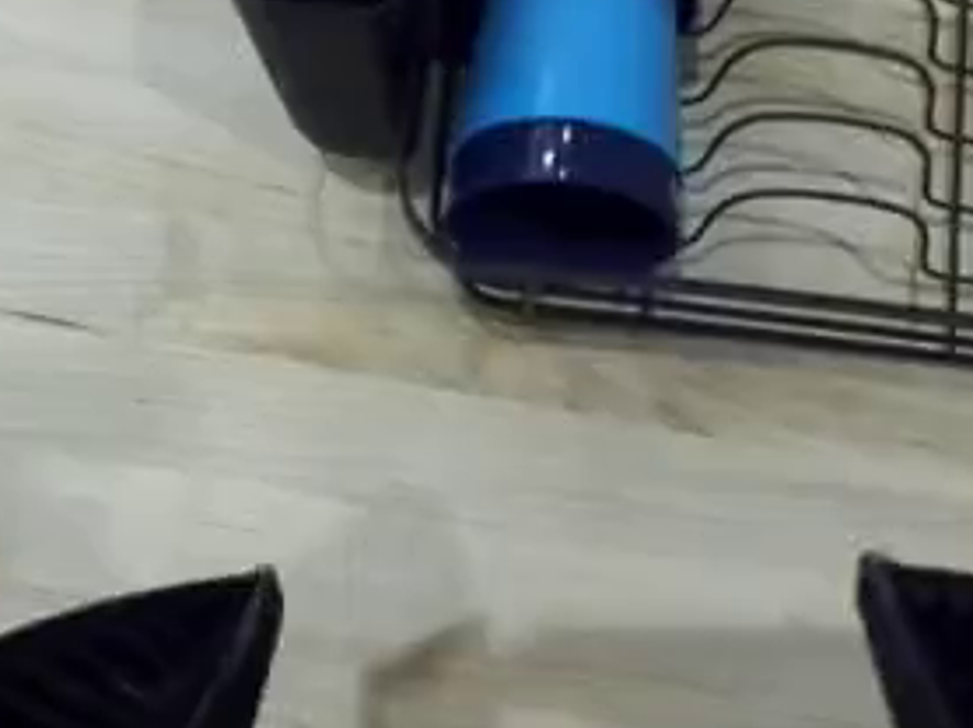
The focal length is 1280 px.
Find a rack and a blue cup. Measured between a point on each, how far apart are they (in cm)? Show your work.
Rack: at (922, 229), depth ≈ 47.7 cm
Blue cup: at (561, 145), depth ≈ 37.2 cm
Gap across the image ≈ 13.5 cm
Depth gap = 47.7 - 37.2 = 10.5 cm
Total distance = √(gap across the image² + depth gap²) = √(13.5² + 10.5²) = 17.1 cm
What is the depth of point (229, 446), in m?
0.444
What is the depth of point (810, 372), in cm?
46.5
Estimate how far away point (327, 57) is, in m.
0.364
